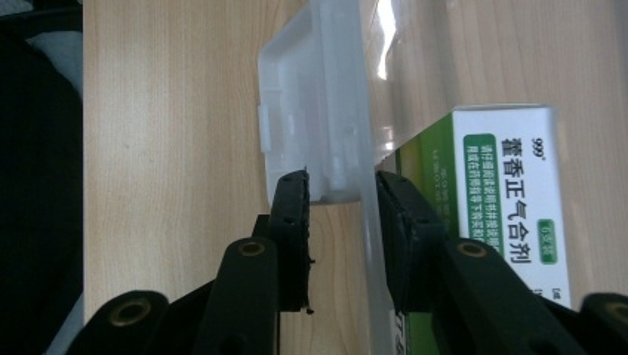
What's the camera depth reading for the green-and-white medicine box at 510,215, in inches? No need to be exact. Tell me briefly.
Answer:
About 3 in.
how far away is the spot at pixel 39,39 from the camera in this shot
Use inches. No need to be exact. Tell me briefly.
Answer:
Depth: 11 in.
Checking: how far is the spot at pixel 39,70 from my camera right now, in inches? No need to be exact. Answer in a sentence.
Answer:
The spot at pixel 39,70 sits about 10 in away.
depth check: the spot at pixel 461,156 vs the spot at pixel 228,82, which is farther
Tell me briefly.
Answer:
Farther: the spot at pixel 228,82
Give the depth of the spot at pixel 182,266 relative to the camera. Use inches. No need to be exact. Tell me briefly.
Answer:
Close to 7 in.
